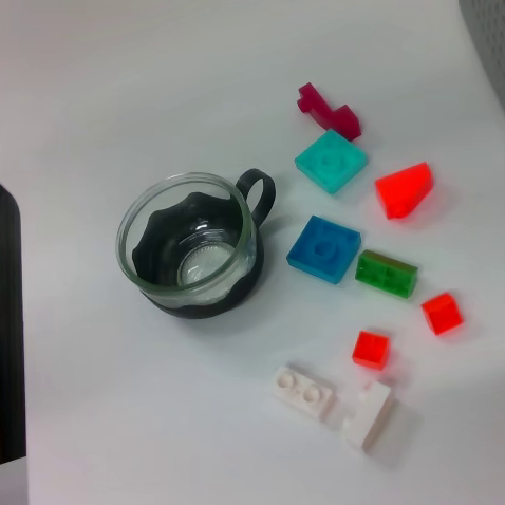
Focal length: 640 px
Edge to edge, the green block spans 0.017 m.
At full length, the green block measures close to 0.032 m.
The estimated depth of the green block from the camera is 0.345 m.
